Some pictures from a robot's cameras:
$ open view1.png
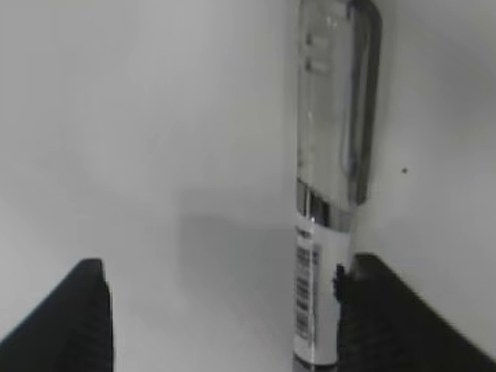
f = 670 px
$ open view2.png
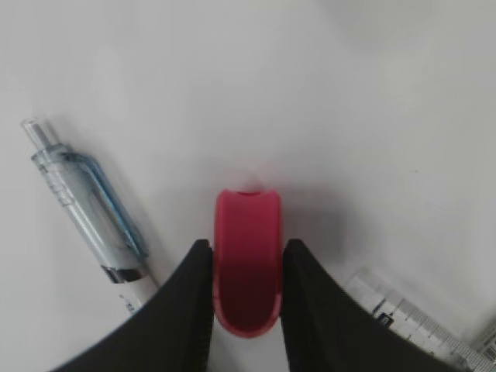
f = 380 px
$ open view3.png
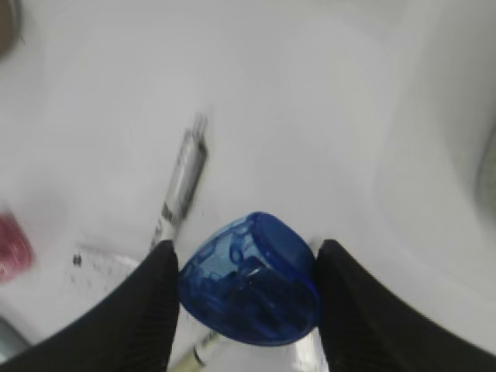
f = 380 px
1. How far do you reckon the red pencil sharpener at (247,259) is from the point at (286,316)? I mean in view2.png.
2.0 centimeters
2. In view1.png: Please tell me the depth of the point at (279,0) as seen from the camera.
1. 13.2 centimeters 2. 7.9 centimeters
1
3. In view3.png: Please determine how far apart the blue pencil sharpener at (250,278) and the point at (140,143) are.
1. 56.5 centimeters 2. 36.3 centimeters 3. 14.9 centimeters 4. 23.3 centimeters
3
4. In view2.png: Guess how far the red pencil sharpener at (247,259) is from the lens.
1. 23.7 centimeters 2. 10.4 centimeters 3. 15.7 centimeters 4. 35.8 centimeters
2
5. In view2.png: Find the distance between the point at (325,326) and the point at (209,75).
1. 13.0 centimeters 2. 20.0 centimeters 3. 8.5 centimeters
3
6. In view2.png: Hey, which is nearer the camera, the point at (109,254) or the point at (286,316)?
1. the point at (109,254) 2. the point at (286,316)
2
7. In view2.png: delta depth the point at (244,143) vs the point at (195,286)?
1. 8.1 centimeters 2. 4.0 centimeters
2
